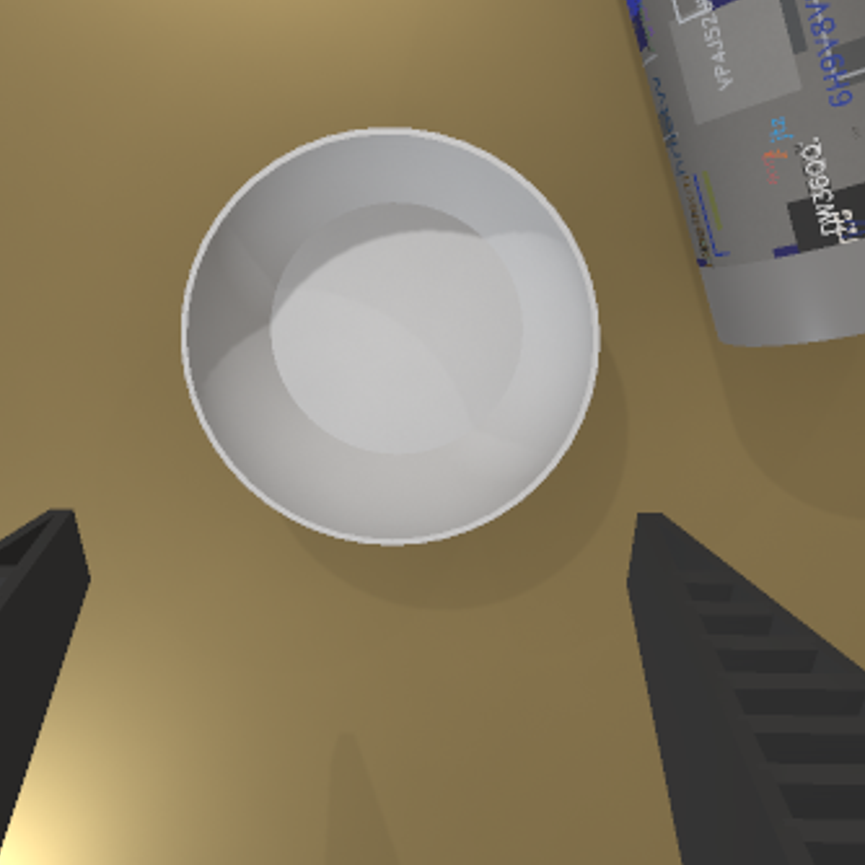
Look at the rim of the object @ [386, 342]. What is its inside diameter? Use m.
0.080
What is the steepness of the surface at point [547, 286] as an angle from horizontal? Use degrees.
52
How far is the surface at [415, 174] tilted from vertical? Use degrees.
39
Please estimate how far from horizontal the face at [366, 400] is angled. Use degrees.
0
